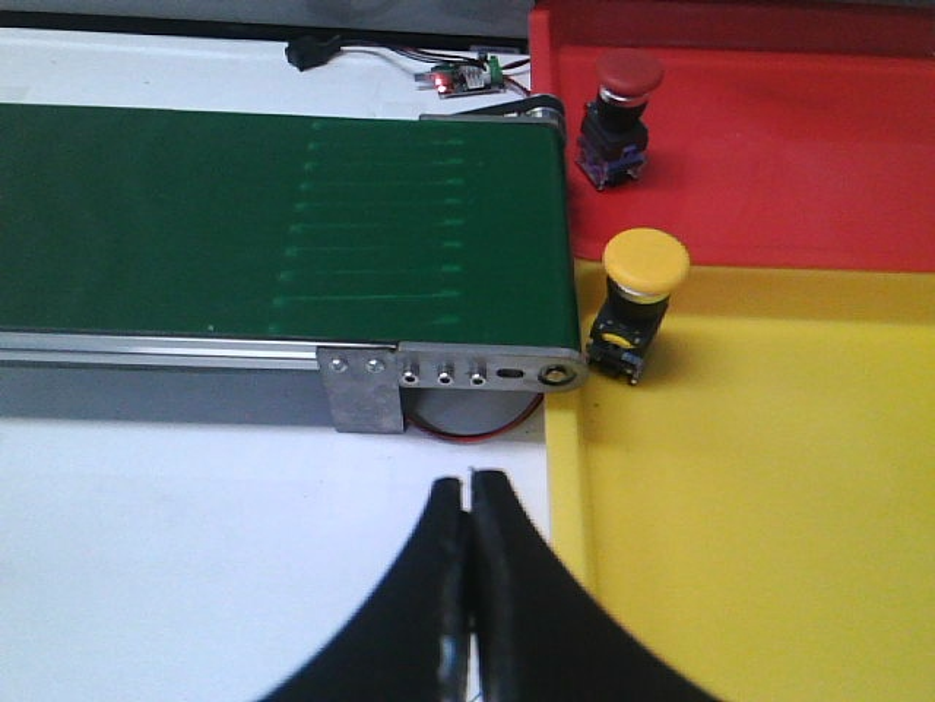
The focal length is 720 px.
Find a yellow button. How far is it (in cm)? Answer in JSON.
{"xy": [645, 259], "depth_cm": 31.8}
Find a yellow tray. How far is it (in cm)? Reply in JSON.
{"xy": [745, 496], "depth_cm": 33.4}
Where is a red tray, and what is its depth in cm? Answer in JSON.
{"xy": [791, 117], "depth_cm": 49.5}
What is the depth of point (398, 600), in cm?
7.8
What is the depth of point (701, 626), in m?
0.300
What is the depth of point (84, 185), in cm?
35.1
